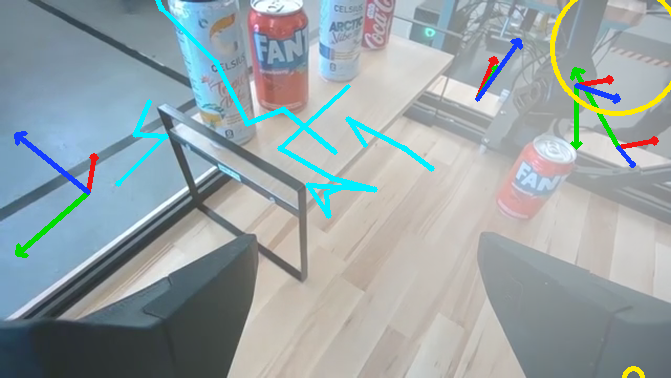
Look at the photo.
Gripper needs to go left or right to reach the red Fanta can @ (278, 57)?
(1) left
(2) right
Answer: 1
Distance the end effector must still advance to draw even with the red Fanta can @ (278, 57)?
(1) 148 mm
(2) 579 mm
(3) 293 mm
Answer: 3
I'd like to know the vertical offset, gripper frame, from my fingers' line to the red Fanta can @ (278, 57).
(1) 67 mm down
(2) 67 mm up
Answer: 2
